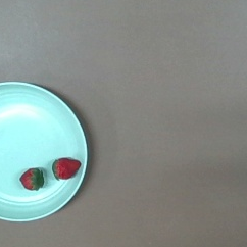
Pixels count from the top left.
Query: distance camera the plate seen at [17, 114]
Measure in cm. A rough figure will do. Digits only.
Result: 57
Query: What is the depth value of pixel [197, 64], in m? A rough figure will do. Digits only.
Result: 0.56
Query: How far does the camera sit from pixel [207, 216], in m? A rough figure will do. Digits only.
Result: 0.59
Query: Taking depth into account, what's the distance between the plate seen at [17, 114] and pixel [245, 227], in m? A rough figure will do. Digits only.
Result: 0.38
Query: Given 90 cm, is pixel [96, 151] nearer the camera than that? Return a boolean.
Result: true
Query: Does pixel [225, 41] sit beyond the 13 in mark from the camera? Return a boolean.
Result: true
